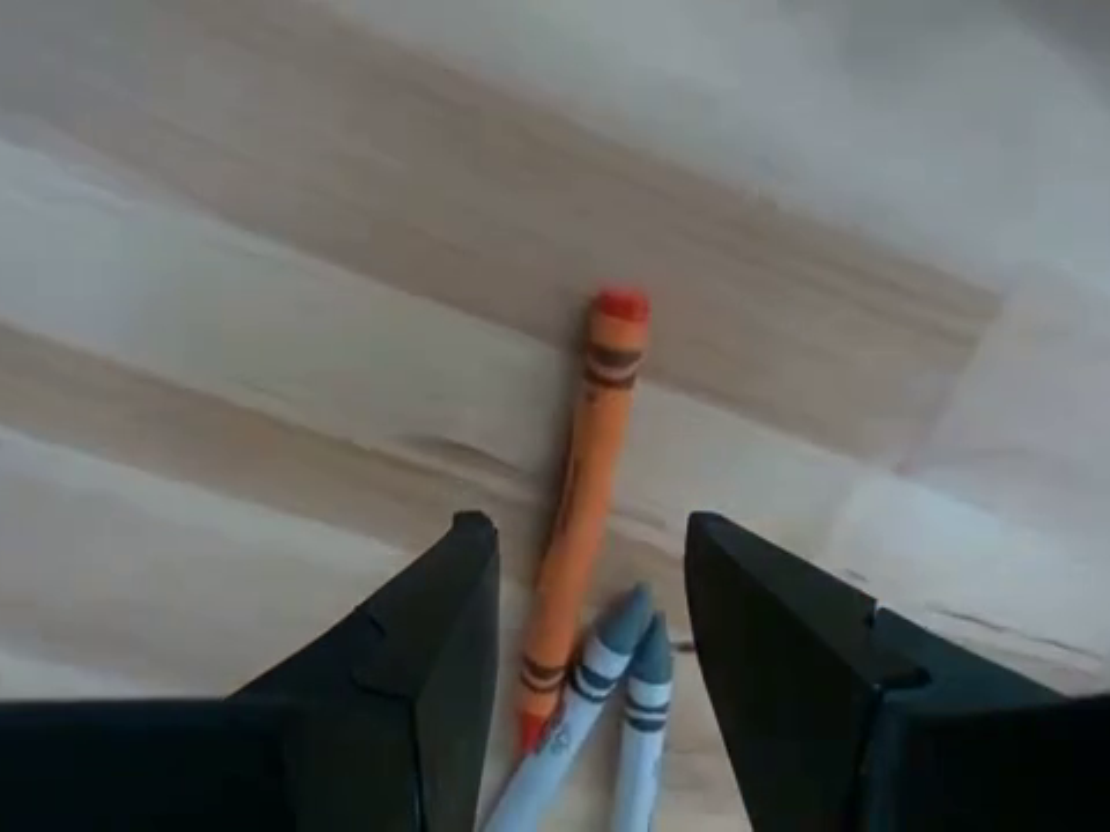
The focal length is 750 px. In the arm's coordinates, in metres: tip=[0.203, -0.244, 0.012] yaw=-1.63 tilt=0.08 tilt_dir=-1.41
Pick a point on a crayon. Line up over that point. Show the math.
Crayon: pixel (623, 310)
Spot straight below the gripper: (587, 493)
Offset right in the image ≈ 0.004 m
Offset up in the image ≈ 0.030 m
Image right, in the arm's axes = (cos(yaw), sin(yaw)) = (cos(-1.63), sin(-1.63)) = (-0.059, -0.998)
Image up, in the arm's axes = (-sin(yaw), cos(yaw)) = (0.998, -0.059)
Move = offset right * image right + offset up * image up = 0.004 * (-0.059, -0.998) + 0.030 * (0.998, -0.059) = (0.030, -0.006) m
Target = tip + move = (0.203, -0.244) + (0.030, -0.006) = (0.233, -0.250) m
Length of the move = sqrt(0.030^2 + (-0.006)^2) = 0.031 m
Already lined up (within 0.02 m)? 0.031 >= 0.02, so no
